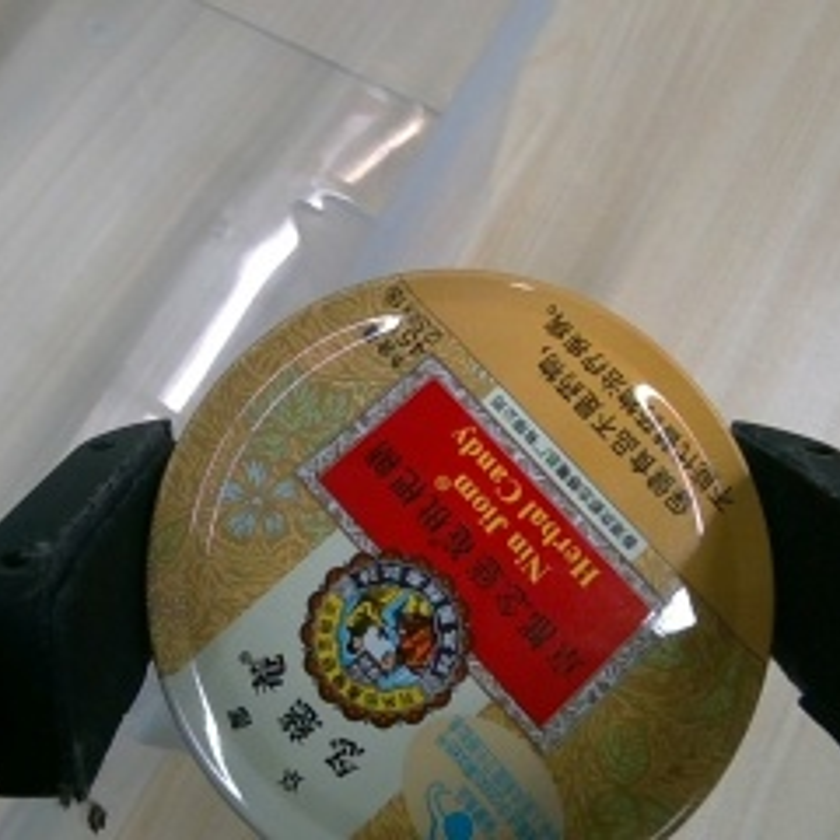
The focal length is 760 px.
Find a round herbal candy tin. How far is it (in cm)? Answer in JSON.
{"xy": [460, 575], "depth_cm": 7.9}
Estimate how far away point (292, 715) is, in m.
0.077
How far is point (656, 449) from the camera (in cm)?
8.1
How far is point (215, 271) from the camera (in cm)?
24.0
